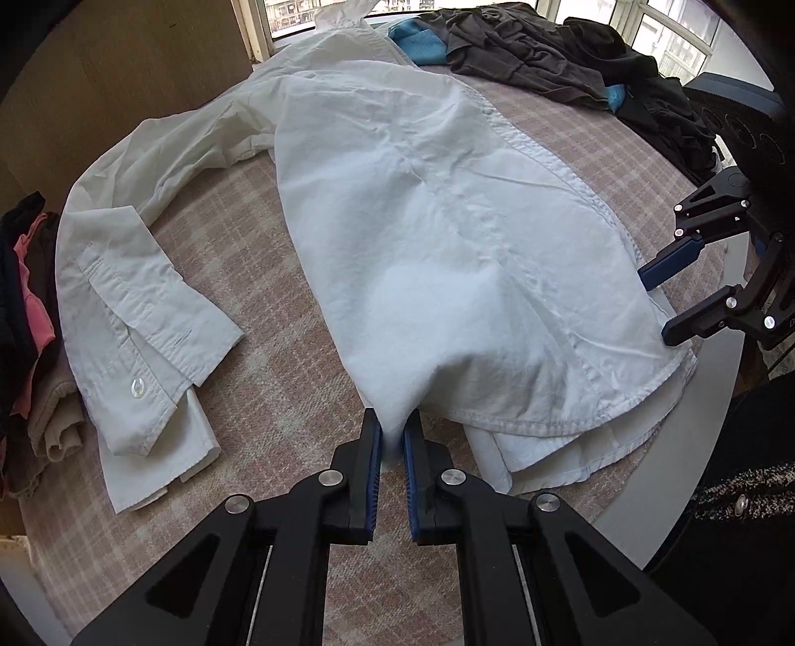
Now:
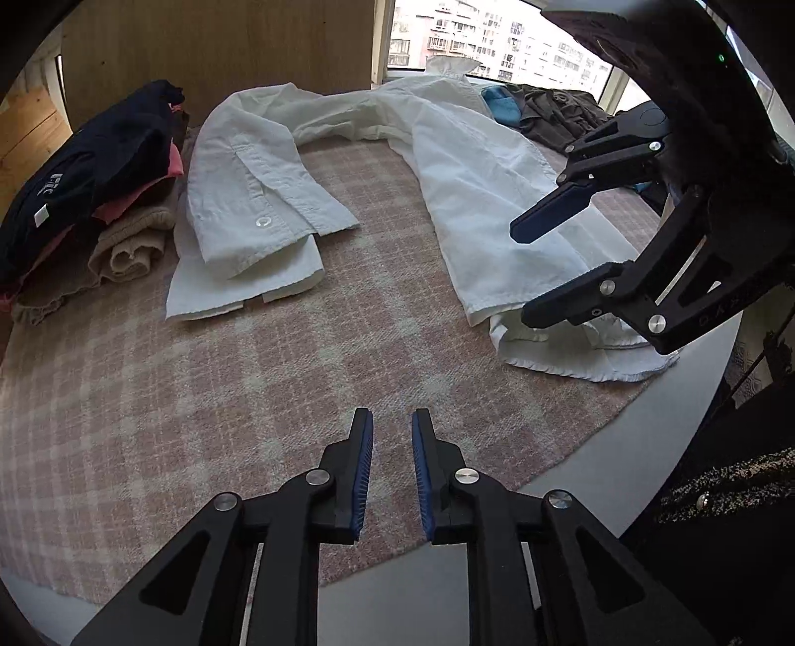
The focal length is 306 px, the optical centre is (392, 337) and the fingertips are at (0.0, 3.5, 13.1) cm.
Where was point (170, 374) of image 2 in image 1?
[148, 559]
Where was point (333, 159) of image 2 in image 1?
[205, 212]
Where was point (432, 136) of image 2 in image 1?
[302, 149]
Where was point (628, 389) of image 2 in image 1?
[634, 458]
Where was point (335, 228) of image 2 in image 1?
[212, 365]
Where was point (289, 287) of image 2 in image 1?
[195, 467]
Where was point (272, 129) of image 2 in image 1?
[117, 220]
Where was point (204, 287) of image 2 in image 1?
[127, 471]
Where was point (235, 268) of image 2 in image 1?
[139, 454]
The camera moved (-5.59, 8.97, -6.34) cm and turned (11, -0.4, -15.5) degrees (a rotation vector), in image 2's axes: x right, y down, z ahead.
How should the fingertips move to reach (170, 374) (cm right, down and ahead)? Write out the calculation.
In image 1: (148, 559)
Lens distortion: too large to triangulate
Depth ≈ 14.6 cm
Right of the camera ≈ -13.2 cm
Down from the camera ≈ 2.2 cm
From the fingertips = (right, down, depth) - fingertips = (-13.2, 2.2, 14.6) - (0.0, 3.5, 13.1) = (-13.2, -1.3, 1.5) cm
Between the fingers? no
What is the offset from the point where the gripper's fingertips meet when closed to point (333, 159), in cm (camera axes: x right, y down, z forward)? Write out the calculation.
In image 1: (205, 212)
Lens distortion: too large to triangulate
Depth ≈ 26.8 cm
Right of the camera ≈ -6.1 cm
Down from the camera ≈ -18.1 cm
From the fingertips = (right, down, depth) - fingertips = (-6.1, -18.1, 26.8) - (0.0, 3.5, 13.1) = (-6.1, -21.6, 13.7) cm
Between the fingers? no
